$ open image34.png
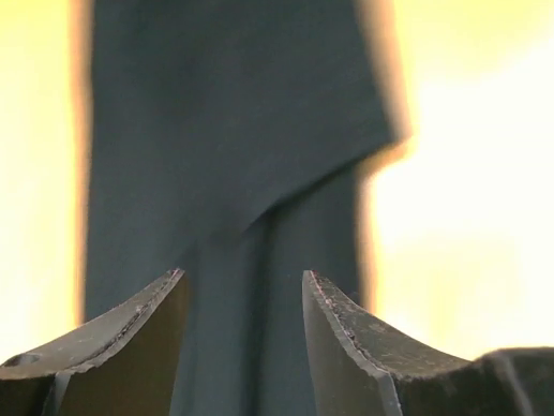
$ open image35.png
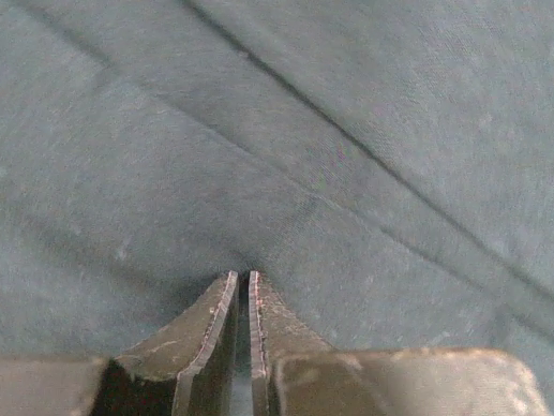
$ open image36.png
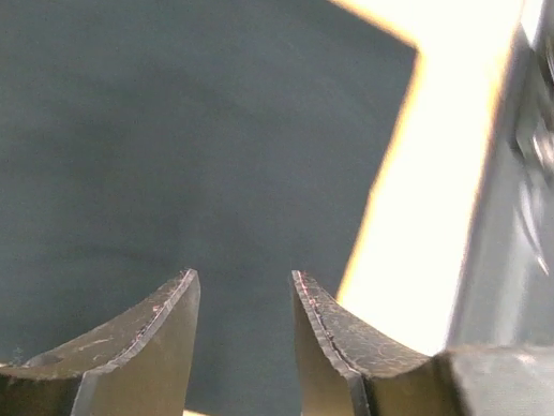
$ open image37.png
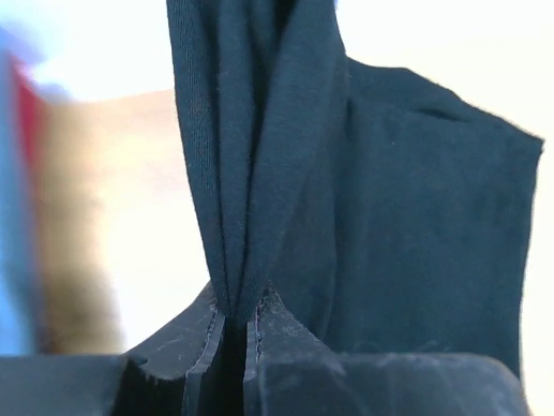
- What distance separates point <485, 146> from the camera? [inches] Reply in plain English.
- The z-distance from the camera to point <485, 146> is 11 inches.
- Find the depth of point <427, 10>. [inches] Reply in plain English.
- In this image, the depth of point <427, 10> is roughly 11 inches.
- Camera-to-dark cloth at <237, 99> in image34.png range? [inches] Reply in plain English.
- The dark cloth at <237, 99> in image34.png is at a depth of 13 inches.
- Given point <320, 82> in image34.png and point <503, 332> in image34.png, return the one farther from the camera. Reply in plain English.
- When point <320, 82> in image34.png and point <503, 332> in image34.png are compared by camera distance, the farther is point <320, 82> in image34.png.
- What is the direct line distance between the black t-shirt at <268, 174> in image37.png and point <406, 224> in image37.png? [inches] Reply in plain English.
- As the crow flies, the black t-shirt at <268, 174> in image37.png to point <406, 224> in image37.png is 6 inches.
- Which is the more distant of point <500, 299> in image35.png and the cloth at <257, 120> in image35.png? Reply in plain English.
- Between the cloth at <257, 120> in image35.png and point <500, 299> in image35.png, the one that lies farther from the camera is point <500, 299> in image35.png.
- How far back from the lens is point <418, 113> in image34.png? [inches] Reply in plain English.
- Point <418, 113> in image34.png sits 11 inches from the camera.
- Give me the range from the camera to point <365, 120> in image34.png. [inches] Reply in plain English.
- The camera is separated from point <365, 120> in image34.png by 11 inches.
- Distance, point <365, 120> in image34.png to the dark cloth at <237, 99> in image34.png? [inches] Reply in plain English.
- From point <365, 120> in image34.png to the dark cloth at <237, 99> in image34.png it is 4 inches.
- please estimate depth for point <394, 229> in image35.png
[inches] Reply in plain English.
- The depth at point <394, 229> in image35.png is 6 inches.
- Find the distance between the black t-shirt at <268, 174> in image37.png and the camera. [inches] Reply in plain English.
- Looking through the camera, the black t-shirt at <268, 174> in image37.png is about 5 inches away.
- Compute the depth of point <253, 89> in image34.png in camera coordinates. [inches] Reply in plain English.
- The photo places point <253, 89> in image34.png at a depth of 13 inches.
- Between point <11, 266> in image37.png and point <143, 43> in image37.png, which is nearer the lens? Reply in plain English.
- Of point <143, 43> in image37.png and point <11, 266> in image37.png, the shallower in depth is point <11, 266> in image37.png.
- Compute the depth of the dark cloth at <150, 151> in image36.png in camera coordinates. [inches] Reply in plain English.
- In camera coordinates, the dark cloth at <150, 151> in image36.png has a depth of 9 inches.
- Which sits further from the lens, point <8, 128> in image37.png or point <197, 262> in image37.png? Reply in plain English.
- Measured from the camera, the farther of point <197, 262> in image37.png and point <8, 128> in image37.png is point <197, 262> in image37.png.
